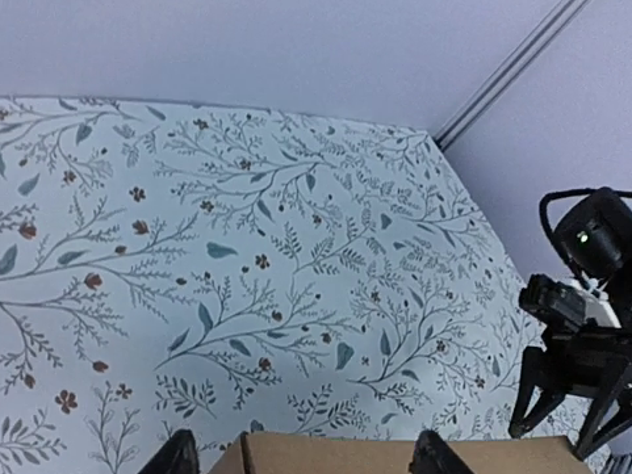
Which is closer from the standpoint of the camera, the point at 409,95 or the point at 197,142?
the point at 197,142

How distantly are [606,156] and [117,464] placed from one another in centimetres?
79.8

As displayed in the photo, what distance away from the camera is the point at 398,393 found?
43.1cm

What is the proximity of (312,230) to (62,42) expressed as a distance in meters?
0.336

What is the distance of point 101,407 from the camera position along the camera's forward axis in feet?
0.914

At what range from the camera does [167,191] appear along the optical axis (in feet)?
1.357

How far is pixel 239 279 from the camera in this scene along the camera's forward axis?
0.406m

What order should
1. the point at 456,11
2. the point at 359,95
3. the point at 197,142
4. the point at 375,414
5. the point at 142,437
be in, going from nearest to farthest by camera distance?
the point at 142,437, the point at 375,414, the point at 197,142, the point at 456,11, the point at 359,95

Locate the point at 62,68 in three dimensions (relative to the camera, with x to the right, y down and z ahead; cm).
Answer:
(-26.6, -17.6, 39.7)

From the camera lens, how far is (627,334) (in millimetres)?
273

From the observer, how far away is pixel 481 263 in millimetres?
651

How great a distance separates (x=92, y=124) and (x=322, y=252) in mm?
277

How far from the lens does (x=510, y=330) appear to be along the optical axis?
0.600 meters

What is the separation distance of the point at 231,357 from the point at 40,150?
25.8 centimetres

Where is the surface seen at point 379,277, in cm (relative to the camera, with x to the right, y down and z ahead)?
(7.2, 4.7, 50.9)

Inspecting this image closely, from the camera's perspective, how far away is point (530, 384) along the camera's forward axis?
318mm

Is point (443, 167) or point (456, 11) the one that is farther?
point (443, 167)

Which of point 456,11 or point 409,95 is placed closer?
point 456,11

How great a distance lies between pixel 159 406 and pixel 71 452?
76mm

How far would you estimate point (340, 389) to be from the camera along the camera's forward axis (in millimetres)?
397

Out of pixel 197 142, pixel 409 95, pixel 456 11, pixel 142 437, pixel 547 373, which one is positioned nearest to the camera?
pixel 142 437

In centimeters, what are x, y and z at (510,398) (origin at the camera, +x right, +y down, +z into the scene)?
(25.2, 21.0, 51.9)

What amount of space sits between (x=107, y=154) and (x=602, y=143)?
2.449ft
